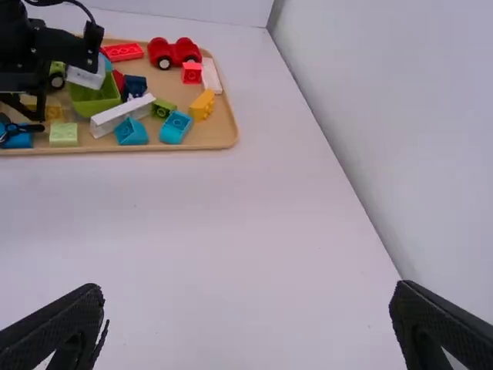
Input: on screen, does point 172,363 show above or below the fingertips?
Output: Below.
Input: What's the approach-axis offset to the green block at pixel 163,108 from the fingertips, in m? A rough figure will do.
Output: 0.40 meters.
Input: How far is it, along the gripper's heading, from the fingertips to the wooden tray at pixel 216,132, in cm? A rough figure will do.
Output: 42 centimeters.
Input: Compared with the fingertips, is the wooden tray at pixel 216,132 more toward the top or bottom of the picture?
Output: Top.
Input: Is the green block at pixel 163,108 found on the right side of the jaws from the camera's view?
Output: No.
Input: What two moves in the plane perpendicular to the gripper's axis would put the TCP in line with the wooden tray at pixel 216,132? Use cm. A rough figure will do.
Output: 5 centimeters left and 6 centimeters down.
